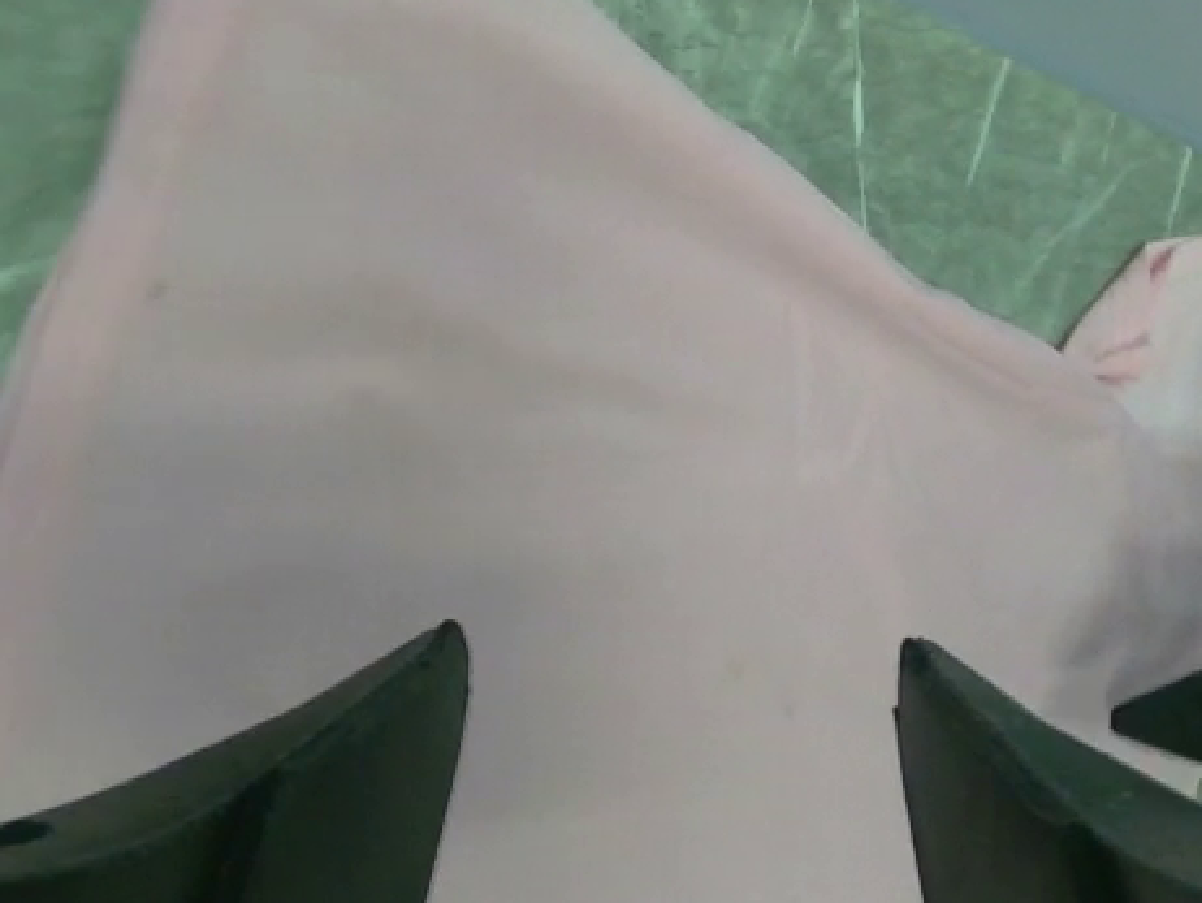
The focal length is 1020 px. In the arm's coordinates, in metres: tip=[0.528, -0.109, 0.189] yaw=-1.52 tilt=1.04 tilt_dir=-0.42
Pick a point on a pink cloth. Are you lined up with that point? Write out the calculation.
Pink cloth: pixel (430, 321)
Going straight down, the gripper lands at: (335, 591)
Gap right in the picture ≈ 0.026 m
Gap up in the picture ≈ 0.080 m
Picture right, in the arm's axes = (cos(yaw), sin(yaw)) = (cos(-1.52), sin(-1.52)) = (0.051, -0.999)
Picture up, in the arm's axes = (-sin(yaw), cos(yaw)) = (0.999, 0.051)
Move = gap right × picture right + gap up × picture up = 0.026 × (0.051, -0.999) + 0.080 × (0.999, 0.051) = (0.081, -0.022) m
New position = tip + move = (0.528, -0.109) + (0.081, -0.022) = (0.609, -0.131) m
Length of the move = √(0.081² + (-0.022)²) = 0.084 m
Lined up (within 0.02 m)? 0.084 ≥ 0.02, so no
